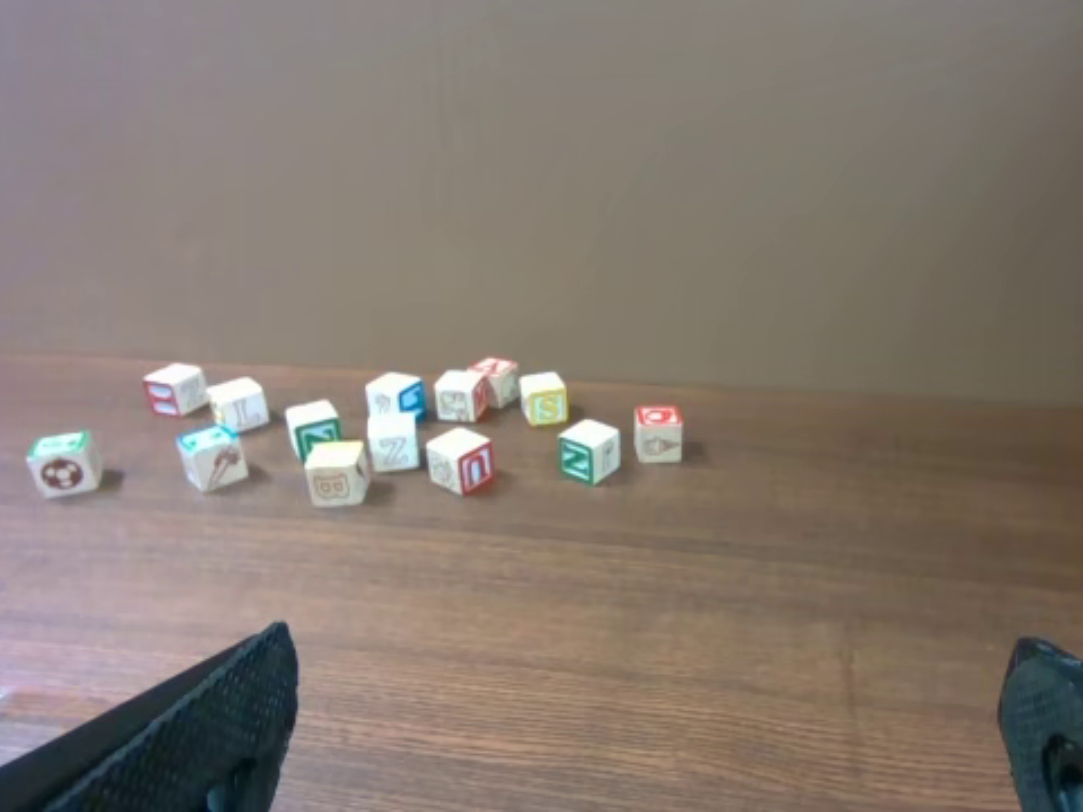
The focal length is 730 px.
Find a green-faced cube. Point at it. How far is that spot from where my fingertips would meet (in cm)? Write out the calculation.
Where the fingertips would meet: pixel (647, 673), depth ≈ 9.5 cm
Green-faced cube: pixel (62, 459), depth ≈ 45.4 cm
Forward = object depth - fingertip depth = 45.4 - 9.5 = 35.9 cm
Right of the fingertips ≈ -36.8 cm
Down from the fingertips ≈ 0.0 cm
Distance = sqrt(forward^2 + right^2 + down^2) = sqrt(35.9^2 + (-36.8)^2 + 0.0^2) = 51.4 cm
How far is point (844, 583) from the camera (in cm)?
40.1
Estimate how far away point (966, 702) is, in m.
0.33
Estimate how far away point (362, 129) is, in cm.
56.7
